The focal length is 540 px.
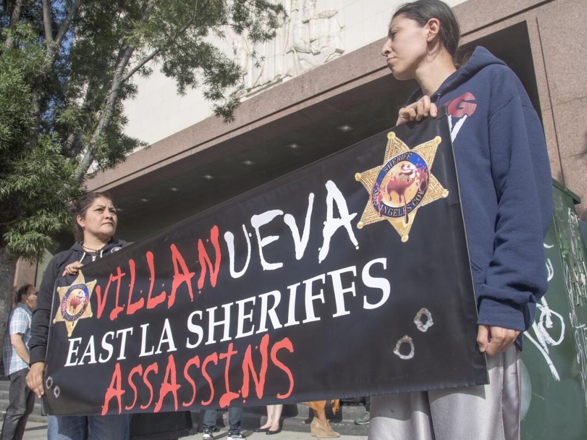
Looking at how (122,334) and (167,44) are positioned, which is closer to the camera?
(122,334)

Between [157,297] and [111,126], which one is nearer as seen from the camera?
[157,297]

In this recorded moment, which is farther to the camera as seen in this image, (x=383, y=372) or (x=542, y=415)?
(x=542, y=415)

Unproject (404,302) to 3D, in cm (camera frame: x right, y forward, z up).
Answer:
(34, 166, -26)

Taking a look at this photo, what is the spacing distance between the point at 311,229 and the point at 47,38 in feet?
19.8

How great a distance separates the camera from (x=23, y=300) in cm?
646

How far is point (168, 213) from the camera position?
16.5m

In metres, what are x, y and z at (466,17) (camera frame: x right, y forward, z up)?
(2.73, 8.46, 3.20)

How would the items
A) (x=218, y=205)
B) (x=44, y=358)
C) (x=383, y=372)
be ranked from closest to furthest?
(x=383, y=372), (x=218, y=205), (x=44, y=358)

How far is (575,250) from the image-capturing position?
10.6 ft

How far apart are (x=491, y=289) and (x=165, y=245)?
1.92 metres

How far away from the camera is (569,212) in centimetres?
333

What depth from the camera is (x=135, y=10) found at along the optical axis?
765 centimetres

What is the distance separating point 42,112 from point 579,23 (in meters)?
7.16

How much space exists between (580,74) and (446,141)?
652 cm

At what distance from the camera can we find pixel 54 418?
10.2 ft

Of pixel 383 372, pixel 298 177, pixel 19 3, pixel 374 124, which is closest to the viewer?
pixel 383 372

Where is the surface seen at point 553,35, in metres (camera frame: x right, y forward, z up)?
(3.62, 7.43, 2.57)

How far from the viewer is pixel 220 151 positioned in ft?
40.8

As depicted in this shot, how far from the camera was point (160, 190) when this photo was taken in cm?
1509

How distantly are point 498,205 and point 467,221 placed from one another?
0.35ft

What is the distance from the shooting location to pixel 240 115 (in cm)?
1146

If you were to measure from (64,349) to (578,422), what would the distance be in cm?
283
